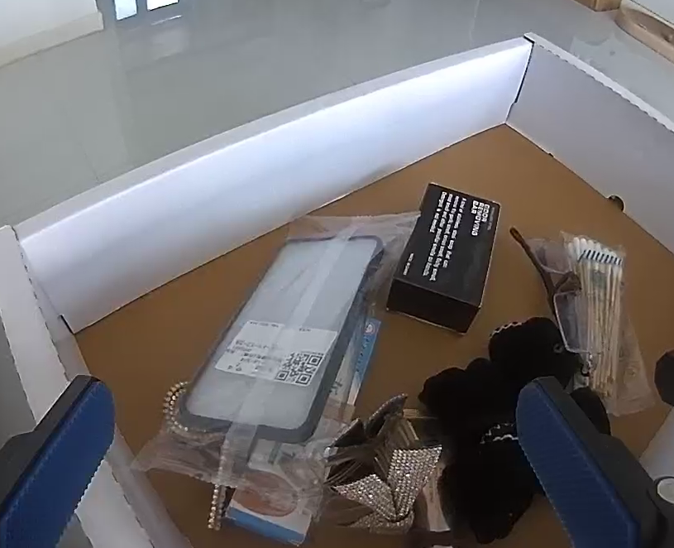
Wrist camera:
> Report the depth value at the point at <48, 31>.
159.8 centimeters or so.
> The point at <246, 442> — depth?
24.7 centimeters, roughly.
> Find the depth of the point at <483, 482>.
About 26.9 centimeters from the camera.
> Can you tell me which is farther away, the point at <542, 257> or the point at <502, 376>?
The point at <542, 257> is farther.
